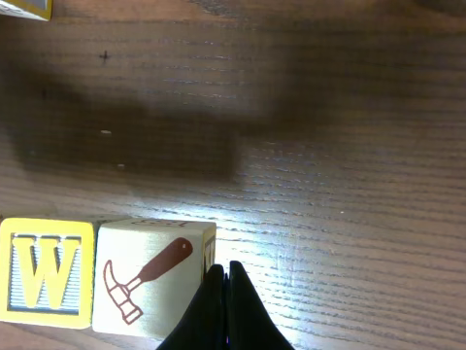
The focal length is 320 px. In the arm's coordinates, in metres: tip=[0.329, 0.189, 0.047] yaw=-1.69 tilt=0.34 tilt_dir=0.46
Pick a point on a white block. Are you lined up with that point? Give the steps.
White block: pixel (154, 253)
Going straight down, the gripper lands at: (240, 230)
Offset right in the picture ≈ -0.014 m
Offset up in the picture ≈ 0.015 m (as if seen from straight overhead; perspective puts the point's pixel below the landing spot)
Picture right, in the arm's axes = (cos(yaw), sin(yaw)) = (cos(-1.69), sin(-1.69)) = (-0.119, -0.993)
Picture up, in the arm's axes = (-sin(yaw), cos(yaw)) = (0.993, -0.119)
Move = offset right * picture right + offset up * picture up = -0.014 * (-0.119, -0.993) + 0.015 * (0.993, -0.119) = (0.017, 0.012) m
New position = tip + move = (0.329, 0.189) + (0.017, 0.012) = (0.346, 0.201) m
Length of the move = sqrt(0.017^2 + 0.012^2) = 0.021 m
Lined up (within 0.02 m)? 0.021 >= 0.02, so no
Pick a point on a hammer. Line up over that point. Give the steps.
Hammer: pixel (174, 254)
Going straight down, the gripper lands at: (240, 230)
Offset right in the picture ≈ -0.009 m
Offset up in the picture ≈ 0.015 m (as if seen from straight overhead; perspective puts the point's pixel below the landing spot)
Picture right, in the arm's axes = (cos(yaw), sin(yaw)) = (cos(-1.69), sin(-1.69)) = (-0.119, -0.993)
Picture up, in the arm's axes = (-sin(yaw), cos(yaw)) = (0.993, -0.119)
Move = offset right * picture right + offset up * picture up = -0.009 * (-0.119, -0.993) + 0.015 * (0.993, -0.119) = (0.016, 0.007) m
New position = tip + move = (0.329, 0.189) + (0.016, 0.007) = (0.345, 0.196) m
Length of the move = sqrt(0.016^2 + 0.007^2) = 0.017 m
Already lined up (within 0.02 m)? 0.017 < 0.02, so yes
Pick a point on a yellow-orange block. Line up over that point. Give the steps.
Yellow-orange block: pixel (44, 271)
Going straight down, the gripper lands at: (240, 230)
Offset right in the picture ≈ -0.044 m
Offset up in the picture ≈ 0.010 m (as if seen from straight overhead; perspective puts the point's pixel below the landing spot)
Picture right, in the arm's axes = (cos(yaw), sin(yaw)) = (cos(-1.69), sin(-1.69)) = (-0.119, -0.993)
Picture up, in the arm's axes = (-sin(yaw), cos(yaw)) = (0.993, -0.119)
Move = offset right * picture right + offset up * picture up = -0.044 * (-0.119, -0.993) + 0.010 * (0.993, -0.119) = (0.015, 0.043) m
New position = tip + move = (0.329, 0.189) + (0.015, 0.043) = (0.344, 0.232) m
Length of the move = sqrt(0.015^2 + 0.043^2) = 0.046 m
Already lined up (within 0.02 m)? 0.046 >= 0.02, so no
